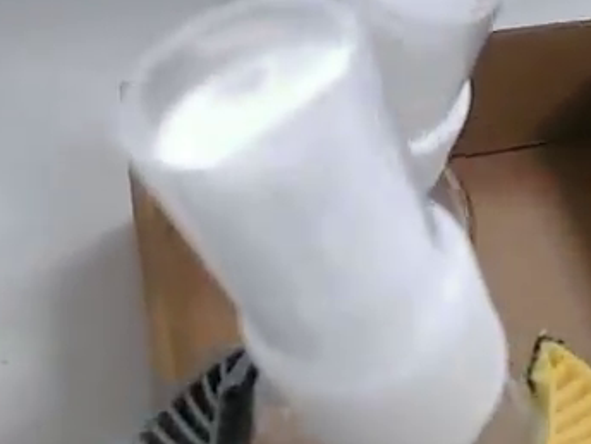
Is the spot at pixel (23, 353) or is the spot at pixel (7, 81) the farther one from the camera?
the spot at pixel (7, 81)
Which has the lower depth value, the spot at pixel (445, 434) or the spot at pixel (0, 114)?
the spot at pixel (445, 434)
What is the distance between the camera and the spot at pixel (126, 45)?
294 millimeters
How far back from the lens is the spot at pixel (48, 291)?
232 millimeters
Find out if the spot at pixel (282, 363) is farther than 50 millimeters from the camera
yes
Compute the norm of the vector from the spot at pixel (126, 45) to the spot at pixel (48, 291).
105 millimeters
